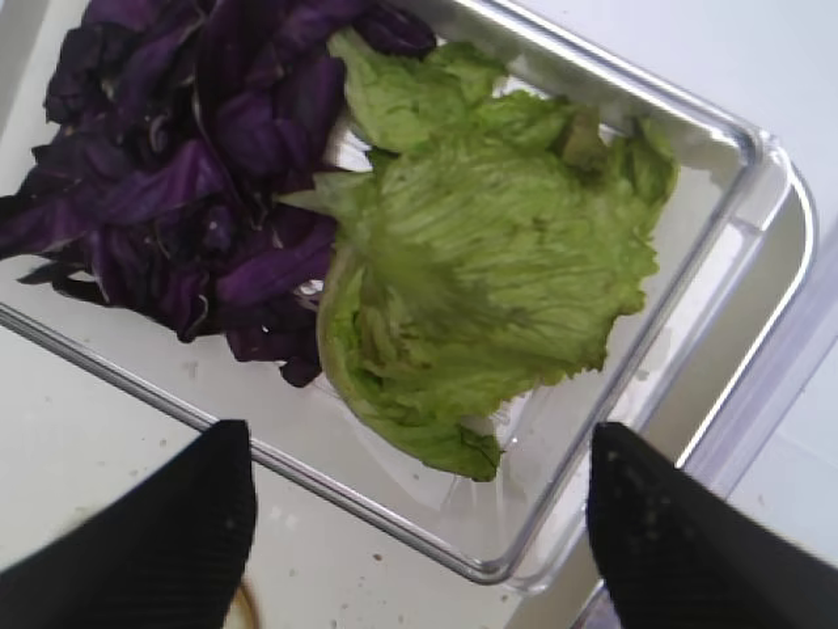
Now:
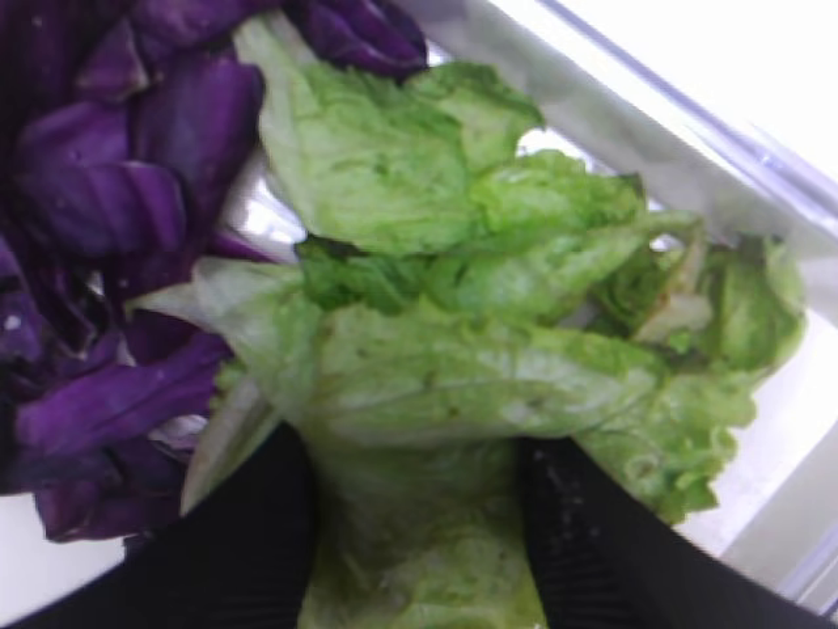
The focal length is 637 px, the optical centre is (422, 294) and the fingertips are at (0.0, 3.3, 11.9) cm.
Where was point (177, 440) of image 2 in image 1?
[309, 296]
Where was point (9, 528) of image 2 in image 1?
[213, 356]
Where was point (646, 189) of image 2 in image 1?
[571, 103]
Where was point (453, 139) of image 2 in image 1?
[455, 87]
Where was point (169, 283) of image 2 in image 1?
[299, 189]
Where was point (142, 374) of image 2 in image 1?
[286, 254]
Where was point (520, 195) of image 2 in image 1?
[498, 116]
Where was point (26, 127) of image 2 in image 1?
[220, 107]
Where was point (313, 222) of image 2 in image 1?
[378, 142]
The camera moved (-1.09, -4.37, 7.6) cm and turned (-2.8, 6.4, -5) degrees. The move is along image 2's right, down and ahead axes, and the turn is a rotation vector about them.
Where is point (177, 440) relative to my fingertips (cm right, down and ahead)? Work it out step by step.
Match in image 1: (309, 296)
Lens distortion: small
With the camera's turn undone = (309, 296) rotated by (2.8, -6.4, 5) degrees = (235, 251)
Shift in y = 251 − 440 = -189 px
Pixels from centre = 251 − 294 = -43 px
Depth = (focal length × move down − pixels from centre × move ahead) ÷ shift = (637 × (-4.37) − (-43) × 7.6) ÷ (-189) = (-2783.69 − (-326.8)) ÷ (-189) = -2456.89 ÷ (-189) = 13.0 cm
Right of the camera = (x − centre x) × depth ÷ focal length = (177 − 422) × 13.0 ÷ 637 = -5.0 cm
Down from the camera = (y − centre y) × depth ÷ focal length = (440 − 294) × 13.0 ÷ 637 = 3.0 cm
From the fingertips = (right, down, depth) − fingertips = (-5.0, 3.0, 13.0) − (0.0, 3.3, 11.9) = (-5.0, -0.3, 1.1) cm
Between the fingers? maybe
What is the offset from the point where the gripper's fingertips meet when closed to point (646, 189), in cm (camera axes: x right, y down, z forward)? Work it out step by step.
Match in image 1: (571, 103)
Lens distortion: small
With the camera's turn undone = (571, 103) rotated by (2.8, -6.4, 5) degrees = (517, 84)
Shift in x = 517 − 646 = -129 px
Pixels from centre = 517 − 422 = 95 px
Depth = (focal length × move right − pixels from centre × move ahead) ÷ shift = (637 × (-1.09) − 95 × 7.6) ÷ (-129) = (-694.33 − 722) ÷ (-129) = -1416.33 ÷ (-129) = 11.0 cm
Right of the camera = (x − centre x) × depth ÷ focal length = (646 − 422) × 11.0 ÷ 637 = 3.9 cm
Down from the camera = (y − centre y) × depth ÷ focal length = (189 − 294) × 11.0 ÷ 637 = -1.8 cm
From the fingertips = (right, down, depth) − fingertips = (3.9, -1.8, 11.0) − (0.0, 3.3, 11.9) = (3.9, -5.1, -0.9) cm
Between the fingers? no
